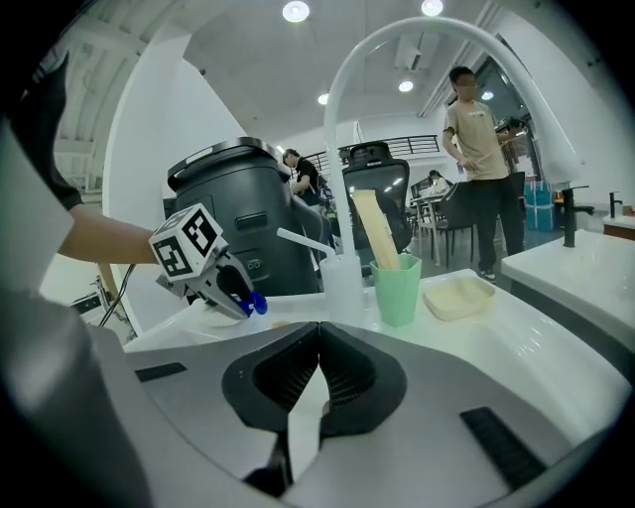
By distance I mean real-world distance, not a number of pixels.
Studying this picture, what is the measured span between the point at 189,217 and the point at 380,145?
45.93 inches

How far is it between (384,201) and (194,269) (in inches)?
43.29

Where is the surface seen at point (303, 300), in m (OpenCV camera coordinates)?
(-0.030, 0.099, 0.288)

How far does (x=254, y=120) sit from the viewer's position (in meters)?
4.17

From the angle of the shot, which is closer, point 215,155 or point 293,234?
point 293,234

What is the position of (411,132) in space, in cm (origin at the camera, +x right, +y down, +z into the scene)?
(345.9, -439.3, 419.3)

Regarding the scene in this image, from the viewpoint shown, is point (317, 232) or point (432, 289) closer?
point (432, 289)

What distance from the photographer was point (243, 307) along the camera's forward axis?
237 millimetres

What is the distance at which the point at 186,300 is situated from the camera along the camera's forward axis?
0.52m

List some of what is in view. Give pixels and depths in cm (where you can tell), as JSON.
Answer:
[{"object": "cream soap dish", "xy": [459, 294]}, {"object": "blue pump", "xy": [255, 305], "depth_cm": 25.2}, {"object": "curved white faucet", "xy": [418, 25]}, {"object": "green cup", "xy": [398, 288], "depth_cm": 17.5}]

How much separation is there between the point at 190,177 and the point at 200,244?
581mm

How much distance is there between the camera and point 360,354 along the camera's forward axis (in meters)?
0.06

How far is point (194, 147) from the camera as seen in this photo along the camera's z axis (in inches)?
55.82

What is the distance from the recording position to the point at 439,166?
4.11 metres

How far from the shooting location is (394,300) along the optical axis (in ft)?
0.60

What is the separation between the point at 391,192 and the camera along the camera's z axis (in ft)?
3.14

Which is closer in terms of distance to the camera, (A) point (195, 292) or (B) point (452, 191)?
(A) point (195, 292)

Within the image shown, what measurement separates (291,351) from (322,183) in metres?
2.04
